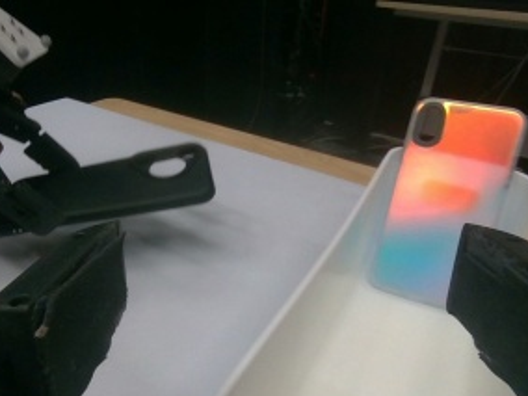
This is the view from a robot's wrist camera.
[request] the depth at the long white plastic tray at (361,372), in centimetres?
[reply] The estimated depth of the long white plastic tray at (361,372) from the camera is 24.8 centimetres.
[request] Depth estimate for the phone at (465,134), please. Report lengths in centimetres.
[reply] The phone at (465,134) sits 28.3 centimetres from the camera.
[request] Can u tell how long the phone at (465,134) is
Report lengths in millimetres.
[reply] The longest side of the phone at (465,134) is approximately 144 millimetres.
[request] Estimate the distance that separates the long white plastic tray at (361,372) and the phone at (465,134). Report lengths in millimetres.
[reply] Between the long white plastic tray at (361,372) and the phone at (465,134), the distance is 179 millimetres.
